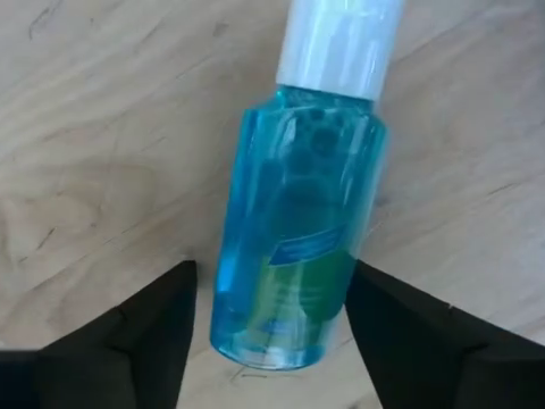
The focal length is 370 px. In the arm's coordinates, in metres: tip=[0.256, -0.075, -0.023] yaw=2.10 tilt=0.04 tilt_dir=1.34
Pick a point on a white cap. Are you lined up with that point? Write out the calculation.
White cap: pixel (340, 30)
Going straight down, the gripper lands at: (267, 272)
Gap right in the image ≈ 0.009 m
Gap up in the image ≈ 0.063 m
Image right, in the arm's axes = (cos(yaw), sin(yaw)) = (cos(2.10), sin(2.10)) = (-0.505, 0.863)
Image up, in the arm's axes = (-sin(yaw), cos(yaw)) = (-0.863, -0.505)
Move = gap right × image right + gap up × image up = 0.009 × (-0.505, 0.863) + 0.063 × (-0.863, -0.505) = (-0.059, -0.024) m
Target = tip + move = (0.256, -0.075) + (-0.059, -0.024) = (0.197, -0.099) m
Length of the move = √((-0.059)² + (-0.024)²) = 0.064 m
Lined up (within 0.02 m)? 0.064 ≥ 0.02, so no
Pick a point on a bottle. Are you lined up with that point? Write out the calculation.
Bottle: pixel (310, 153)
Going straight down, the gripper lands at: (267, 272)
Gap right in the image ≈ 0.004 m
Gap up in the image ≈ 0.042 m
Image right, in the arm's axes = (cos(yaw), sin(yaw)) = (cos(2.10), sin(2.10)) = (-0.505, 0.863)
Image up, in the arm's axes = (-sin(yaw), cos(yaw)) = (-0.863, -0.505)
Move = gap right × image right + gap up × image up = 0.004 × (-0.505, 0.863) + 0.042 × (-0.863, -0.505) = (-0.038, -0.018) m
Target = tip + move = (0.256, -0.075) + (-0.038, -0.018) = (0.218, -0.093) m
Length of the move = √((-0.038)² + (-0.018)²) = 0.042 m
Lined up (within 0.02 m)? 0.042 ≥ 0.02, so no
